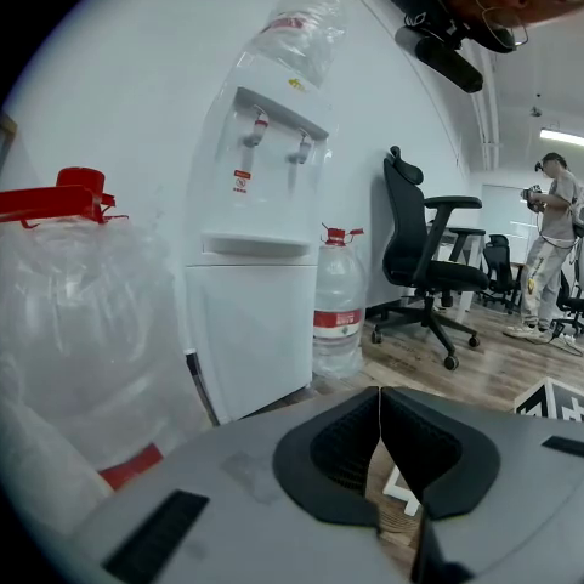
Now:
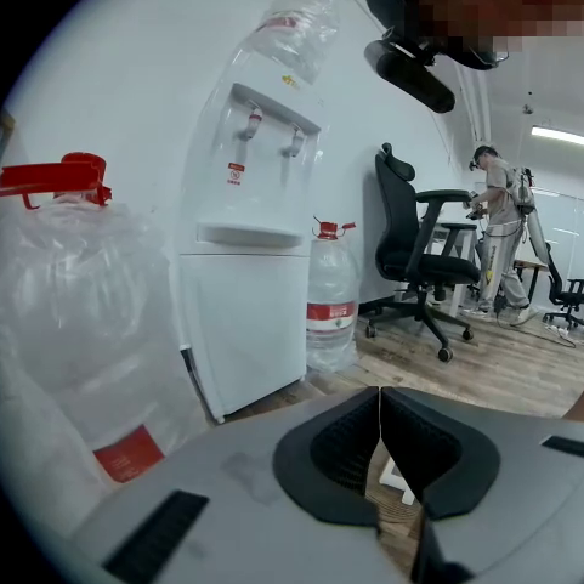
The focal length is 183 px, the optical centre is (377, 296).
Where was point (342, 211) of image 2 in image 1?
[350, 217]
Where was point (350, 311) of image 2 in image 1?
[357, 318]
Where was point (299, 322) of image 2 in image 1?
[305, 330]
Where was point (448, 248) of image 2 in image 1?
[456, 253]
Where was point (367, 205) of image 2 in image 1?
[375, 210]
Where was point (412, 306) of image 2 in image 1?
[418, 311]
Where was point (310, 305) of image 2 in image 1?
[317, 313]
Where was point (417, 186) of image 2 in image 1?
[425, 191]
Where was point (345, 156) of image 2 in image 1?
[353, 159]
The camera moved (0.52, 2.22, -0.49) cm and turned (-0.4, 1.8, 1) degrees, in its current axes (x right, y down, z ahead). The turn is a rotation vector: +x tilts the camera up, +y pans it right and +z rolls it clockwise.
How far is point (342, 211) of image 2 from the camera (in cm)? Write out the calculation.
Same point in image 1: (350, 217)
Lens distortion: small
Without the rotation = (350, 217) rotated by (0.4, -1.8, -1) degrees = (343, 216)
Shift in y = 216 − 211 = 5 px, too small to triangulate
Depth by eye ≈ 87.0 cm
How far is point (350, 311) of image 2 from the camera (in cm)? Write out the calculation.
Same point in image 1: (357, 318)
Lens distortion: small
Without the rotation = (357, 318) rotated by (0.4, -1.8, -1) degrees = (352, 317)
Shift in y = 317 − 311 = 6 px, too small to triangulate
Depth by eye ≈ 63.4 cm
